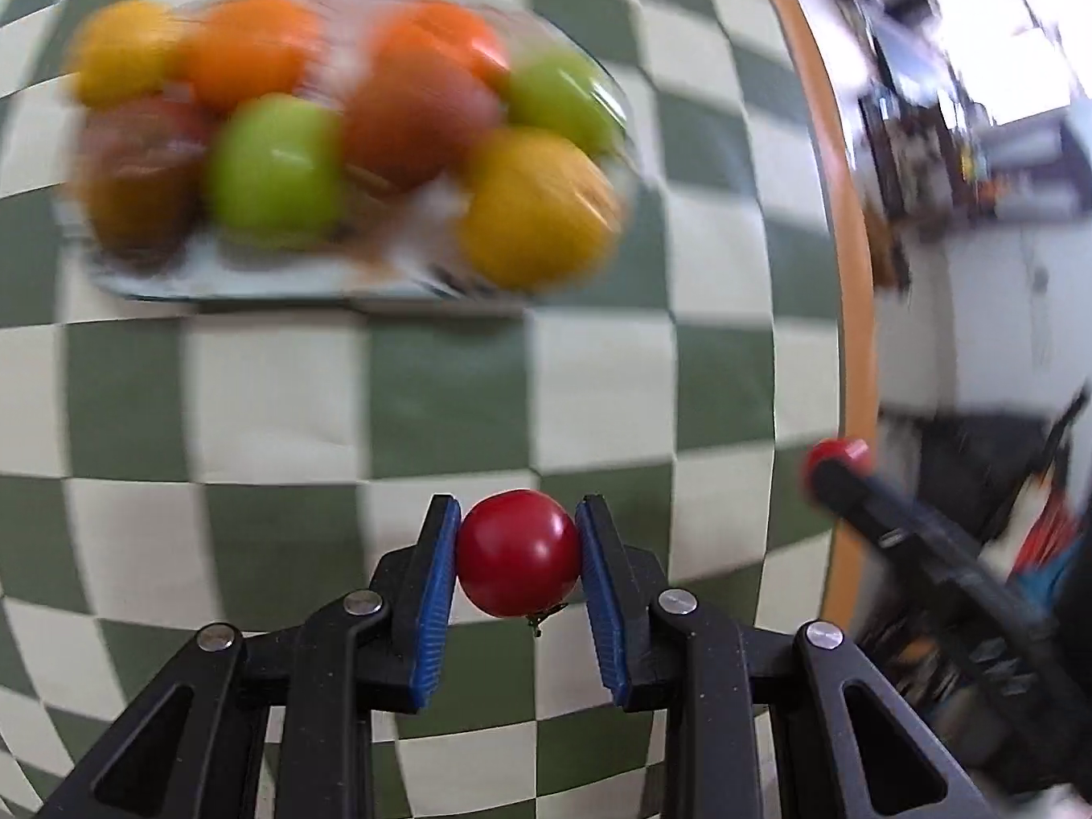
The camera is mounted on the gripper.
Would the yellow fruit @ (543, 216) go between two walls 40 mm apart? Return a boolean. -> false
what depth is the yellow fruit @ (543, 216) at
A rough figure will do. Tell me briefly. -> Its depth is about 168 mm.
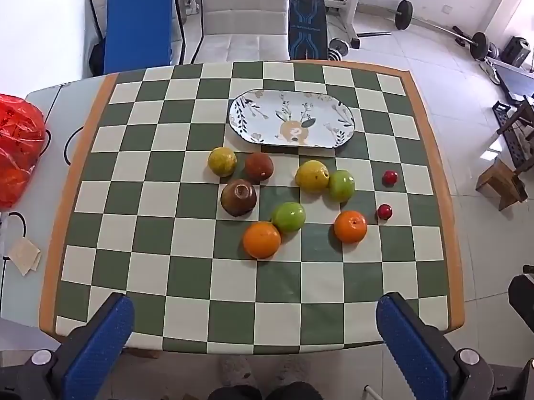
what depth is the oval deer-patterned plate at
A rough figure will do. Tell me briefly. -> Its depth is about 638 mm.
